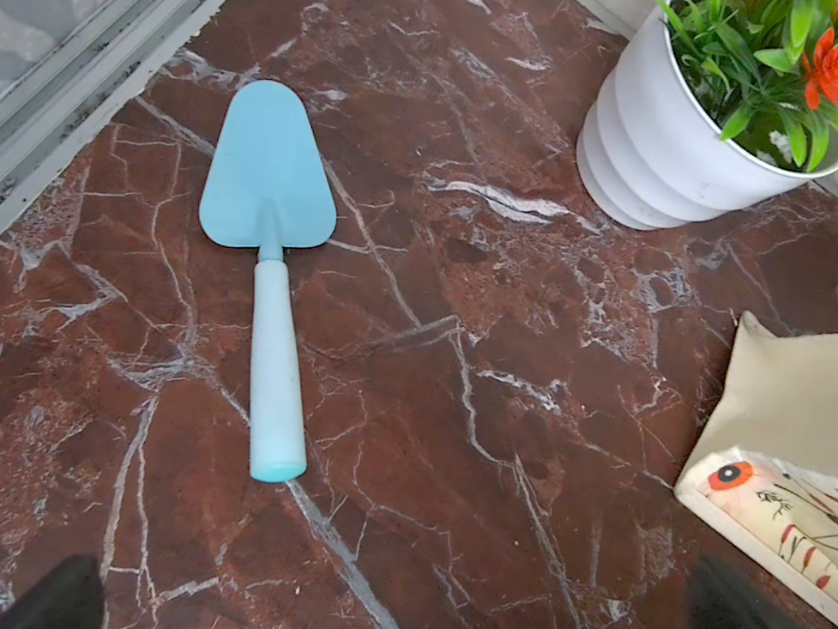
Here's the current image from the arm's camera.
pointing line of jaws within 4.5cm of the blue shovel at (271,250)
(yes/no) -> no
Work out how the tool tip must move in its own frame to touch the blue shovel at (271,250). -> 6.8cm to the left, then 4.5cm down, then 21.6cm forward
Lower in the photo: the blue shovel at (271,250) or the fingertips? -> the fingertips
